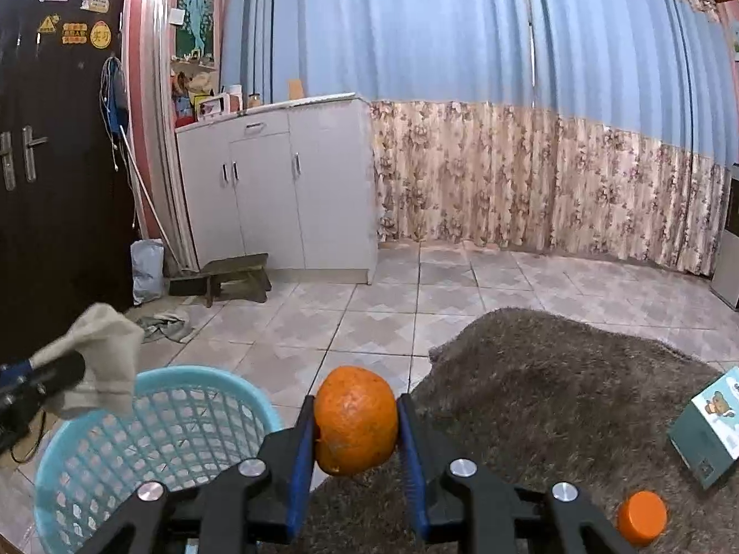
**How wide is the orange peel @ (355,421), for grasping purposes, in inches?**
1.0 in.

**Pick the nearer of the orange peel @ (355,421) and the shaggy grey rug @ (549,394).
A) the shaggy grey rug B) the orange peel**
B

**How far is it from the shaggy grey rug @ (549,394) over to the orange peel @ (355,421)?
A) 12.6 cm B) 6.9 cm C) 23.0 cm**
C

